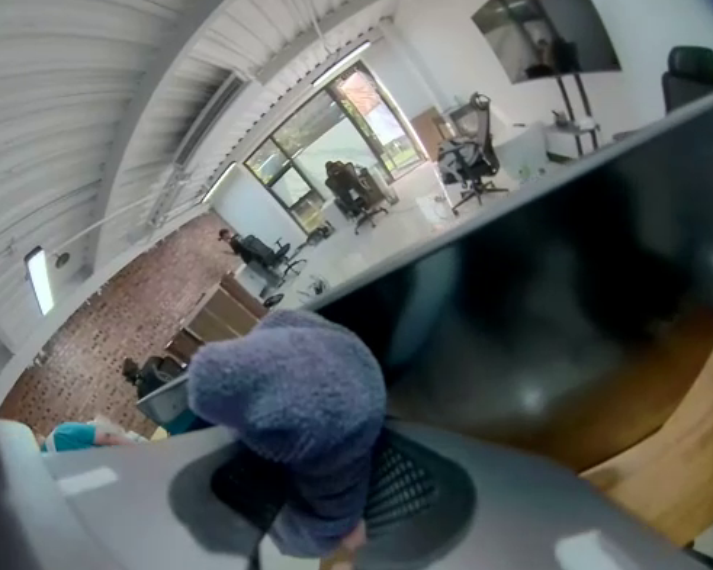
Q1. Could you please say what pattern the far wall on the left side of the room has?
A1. It has a reddish-brown brick pattern.

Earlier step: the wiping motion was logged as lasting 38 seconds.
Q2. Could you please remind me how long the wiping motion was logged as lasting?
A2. It was logged as lasting 38 seconds.

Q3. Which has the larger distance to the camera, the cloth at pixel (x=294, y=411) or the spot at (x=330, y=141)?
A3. The spot at (x=330, y=141)

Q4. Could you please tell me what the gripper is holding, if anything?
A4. The gripper is holding a bunched-up, fuzzy bluish-purple cloth.

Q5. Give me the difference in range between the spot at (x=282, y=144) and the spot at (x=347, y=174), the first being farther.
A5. 1.15 metres

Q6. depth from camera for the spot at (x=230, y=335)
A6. 2.32 metres

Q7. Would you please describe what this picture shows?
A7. A gripper holds a fuzzy bluish-purple cloth up near a large, dark, glossy screen-like panel, with a bright office of desks, black swivel chairs, large windows and a curved white ceiling behind it.

